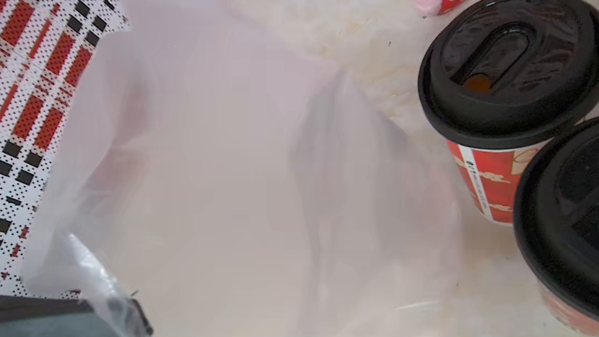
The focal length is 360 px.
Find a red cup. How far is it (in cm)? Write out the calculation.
Position in the image: (516, 66)
Endpoints: (437, 36), (565, 129)
Apparent span = √((565 − 437)² + (129 − 36)²) = 158 px
Physical span ≈ 8.3 cm
Depth = focal length × physical span / apparent span = 360 × 8.3 / 158 = 18.9 cm
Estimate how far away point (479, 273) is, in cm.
32.0
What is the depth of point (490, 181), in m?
0.24
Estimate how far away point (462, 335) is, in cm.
31.0
